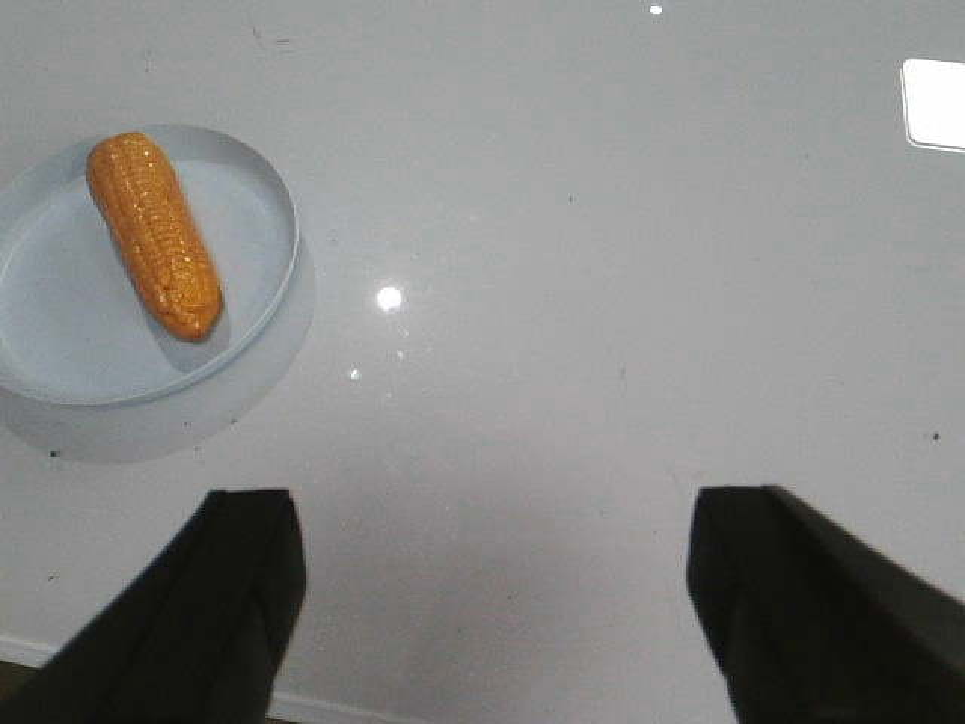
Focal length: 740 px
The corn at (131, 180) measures 1.5 in across.
